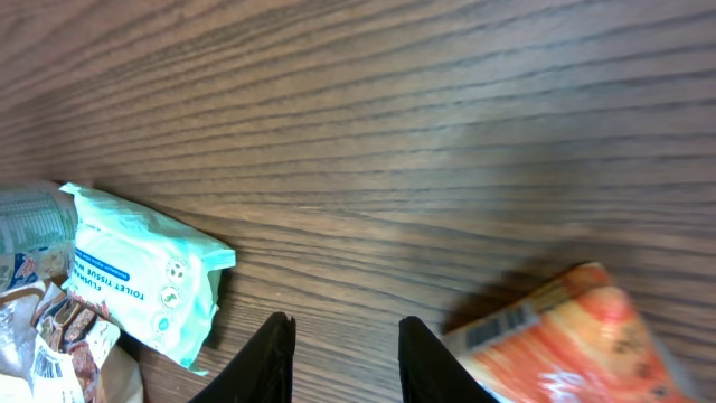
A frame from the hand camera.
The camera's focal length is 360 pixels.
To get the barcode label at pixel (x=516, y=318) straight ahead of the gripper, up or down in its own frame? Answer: down
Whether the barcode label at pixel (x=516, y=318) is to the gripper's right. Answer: yes
